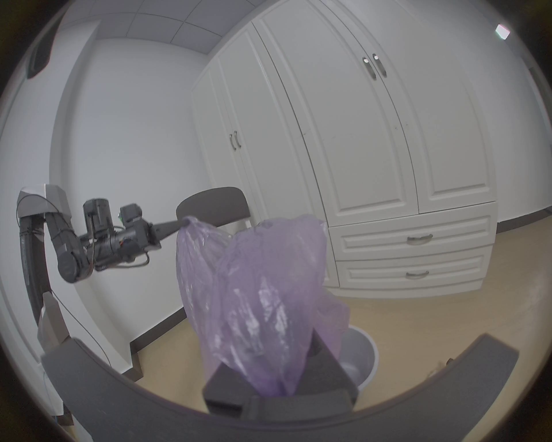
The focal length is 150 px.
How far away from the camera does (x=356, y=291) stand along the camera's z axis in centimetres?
70.8

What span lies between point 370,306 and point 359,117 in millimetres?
875

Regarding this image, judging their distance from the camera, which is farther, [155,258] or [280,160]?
[155,258]

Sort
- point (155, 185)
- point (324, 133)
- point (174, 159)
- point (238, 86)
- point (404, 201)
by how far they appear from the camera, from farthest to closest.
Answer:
point (174, 159) > point (155, 185) > point (238, 86) > point (324, 133) > point (404, 201)

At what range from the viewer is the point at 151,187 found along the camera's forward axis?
80.4cm

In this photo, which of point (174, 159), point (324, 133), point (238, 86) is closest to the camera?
point (324, 133)

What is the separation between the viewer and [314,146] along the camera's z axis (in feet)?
1.960

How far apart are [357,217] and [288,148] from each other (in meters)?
0.445

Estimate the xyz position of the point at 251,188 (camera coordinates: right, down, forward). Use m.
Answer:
(-0.143, -0.196, 0.872)

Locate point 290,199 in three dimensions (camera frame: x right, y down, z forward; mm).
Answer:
(75, -113, 752)

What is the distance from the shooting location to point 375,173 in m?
0.500

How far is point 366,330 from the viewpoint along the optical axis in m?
0.506

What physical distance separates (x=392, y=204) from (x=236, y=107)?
958 mm

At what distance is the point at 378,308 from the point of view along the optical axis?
1.935 feet

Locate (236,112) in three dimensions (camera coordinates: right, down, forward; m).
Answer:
(-0.232, -0.647, 0.746)

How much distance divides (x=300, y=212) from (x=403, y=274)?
23.17 inches

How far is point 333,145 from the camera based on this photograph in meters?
0.554

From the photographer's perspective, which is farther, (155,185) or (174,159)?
(174,159)

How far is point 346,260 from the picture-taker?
2.246 ft

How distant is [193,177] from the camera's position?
1.011 metres

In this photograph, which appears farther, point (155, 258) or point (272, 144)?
point (155, 258)

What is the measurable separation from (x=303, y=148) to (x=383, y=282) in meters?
0.748

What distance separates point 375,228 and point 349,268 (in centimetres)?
25.2
